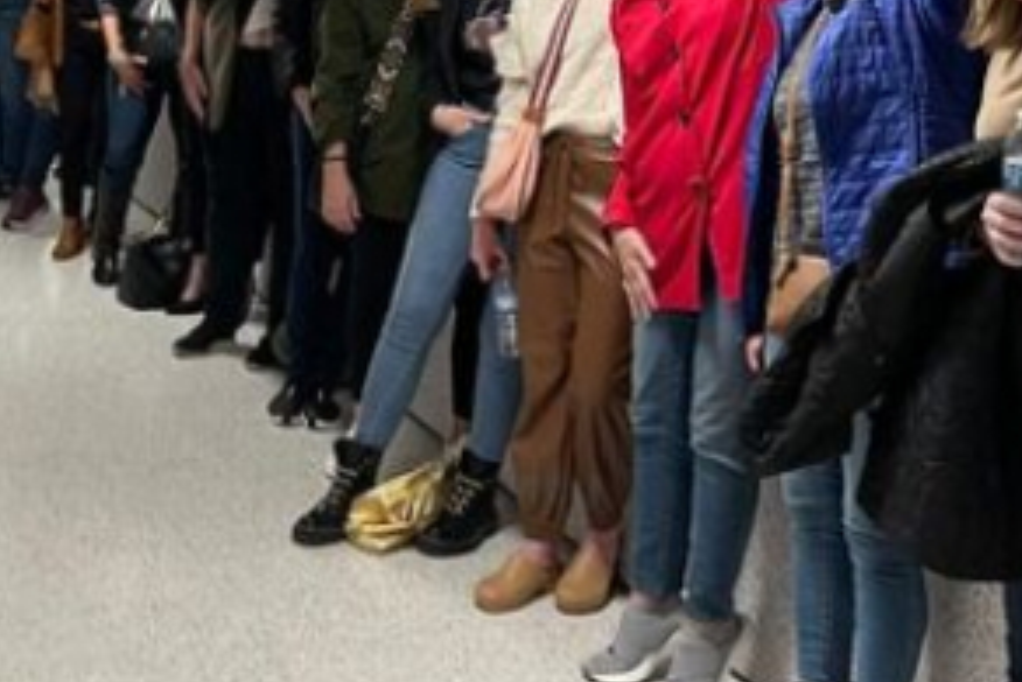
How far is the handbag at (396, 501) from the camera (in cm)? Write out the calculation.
Endpoints: (345, 528), (443, 486)
Actual span ~ 23.0 cm
Span in pixels = sqrt((443 - 345)**2 + (528 - 486)**2) = 107 px
Focal length ~ 1740 px
Depth = focal length * actual span / span in pixels = 1740 * 23.0 / 107 = 374.0 cm
